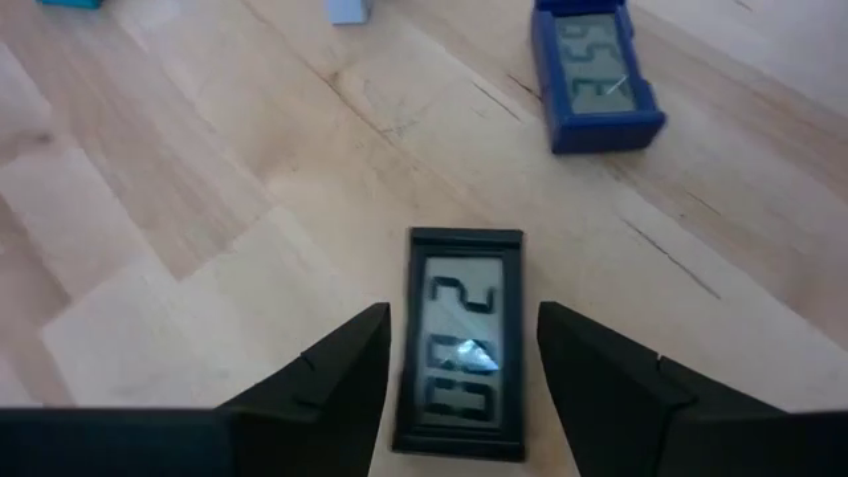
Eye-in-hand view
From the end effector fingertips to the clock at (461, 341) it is 0.009 metres.
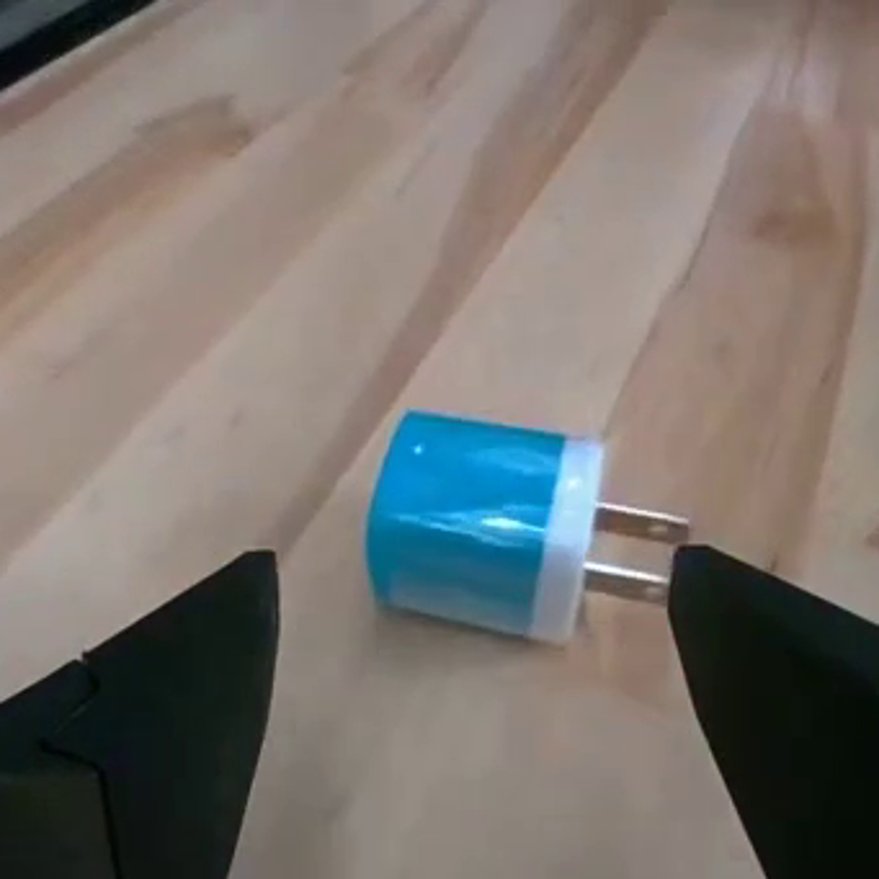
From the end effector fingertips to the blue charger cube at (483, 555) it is 0.020 metres.
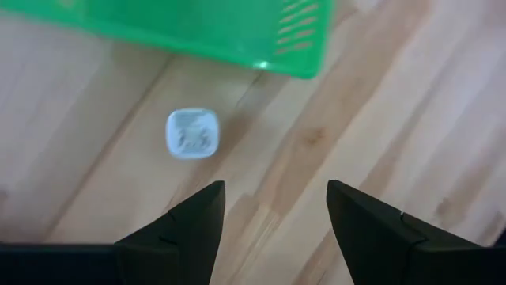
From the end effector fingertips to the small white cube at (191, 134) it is 0.067 metres.
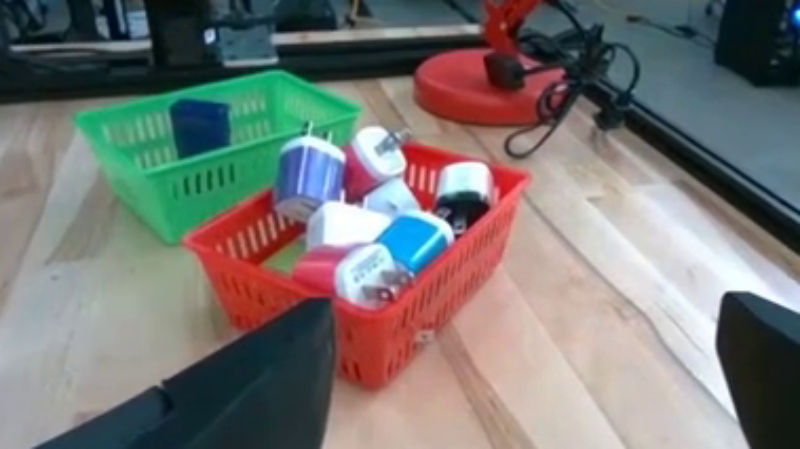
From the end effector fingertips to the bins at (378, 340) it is 0.187 metres.
